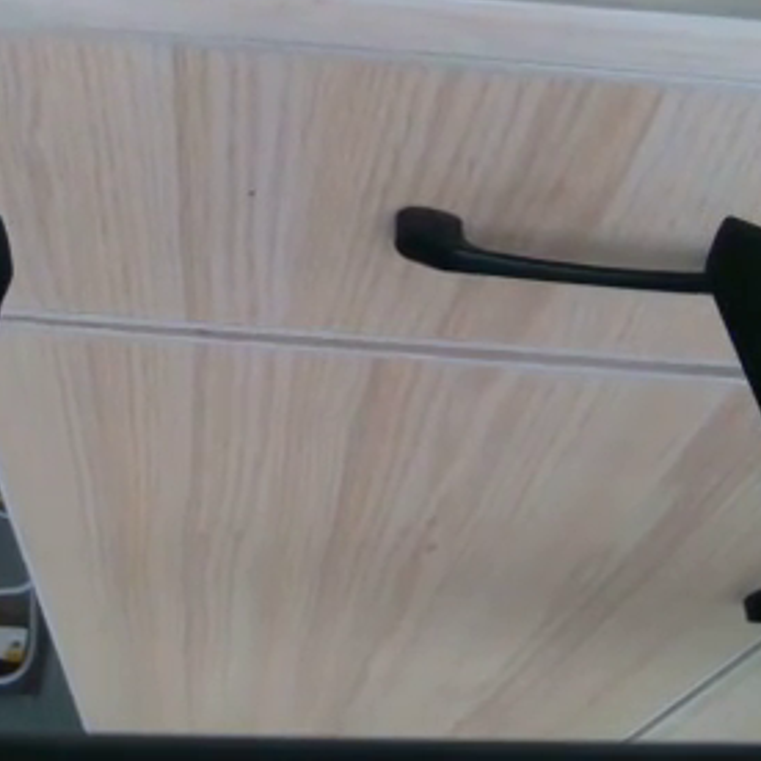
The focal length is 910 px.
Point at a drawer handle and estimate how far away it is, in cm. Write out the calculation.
Pixel: (550, 260)
Endpoints: (394, 229), (660, 291)
Span in the image = √((660 - 394)² + (291 - 229)²) = 273 px
True span ≈ 9.2 cm
Distance = focal length × true span / span in the image = 910 × 9.2 / 273 = 30.7 cm
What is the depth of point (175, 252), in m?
0.322
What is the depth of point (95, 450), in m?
0.416
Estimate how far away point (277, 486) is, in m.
0.432
